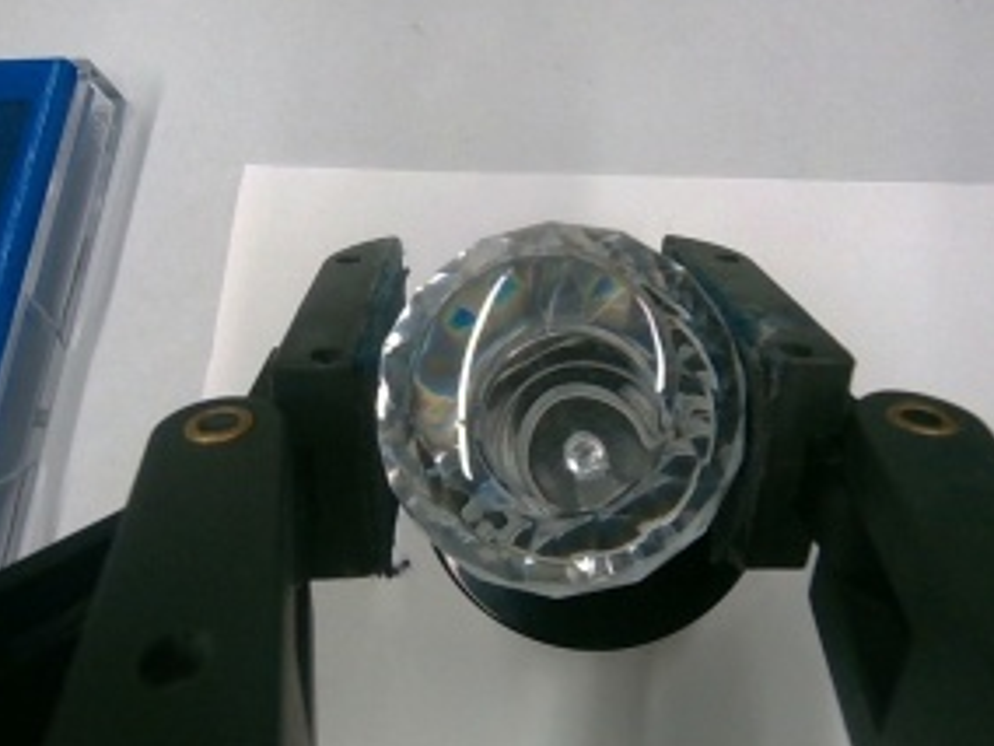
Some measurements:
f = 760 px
1. Please work out how wide the round crystal knob near 558,436 is. Give it in centimeters. Just the number.
4.0
2. How far back from the lens is the small white paper sheet near 908,285? Give it in centimeters. Just the number.
13.0
